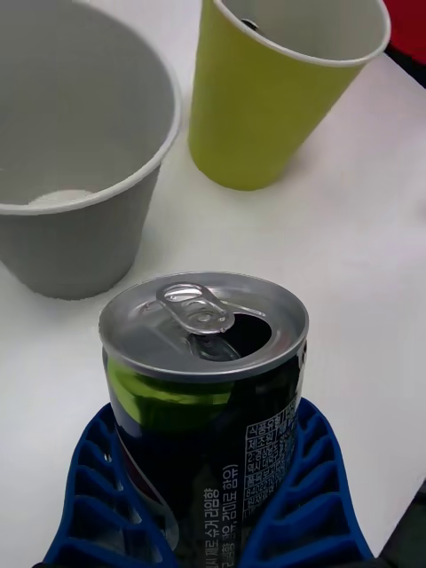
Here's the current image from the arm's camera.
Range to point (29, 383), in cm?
36.8 centimeters

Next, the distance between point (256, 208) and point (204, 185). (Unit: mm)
84 millimeters

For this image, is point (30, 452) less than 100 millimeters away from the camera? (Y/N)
N

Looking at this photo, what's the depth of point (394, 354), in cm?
48.2 centimeters

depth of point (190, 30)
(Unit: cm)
63.2 centimeters

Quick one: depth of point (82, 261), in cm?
31.2 centimeters

